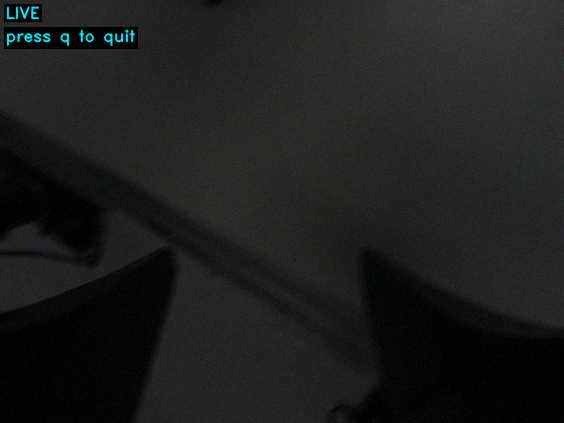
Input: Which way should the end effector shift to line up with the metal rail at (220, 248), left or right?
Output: Left
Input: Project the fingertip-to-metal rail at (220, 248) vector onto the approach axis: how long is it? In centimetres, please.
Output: Approx. 14.0 centimetres
